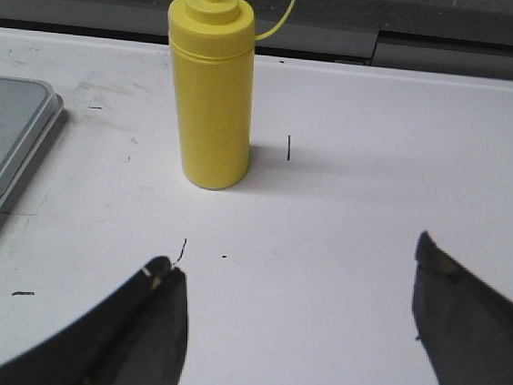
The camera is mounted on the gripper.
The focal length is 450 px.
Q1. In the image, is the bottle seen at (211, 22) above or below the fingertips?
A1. The bottle seen at (211, 22) appears above the fingertips in the image.

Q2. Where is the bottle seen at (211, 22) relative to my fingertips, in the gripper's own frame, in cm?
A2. It's 5.7 cm left, 5.3 cm up and 22.2 cm forward in the gripper's frame.

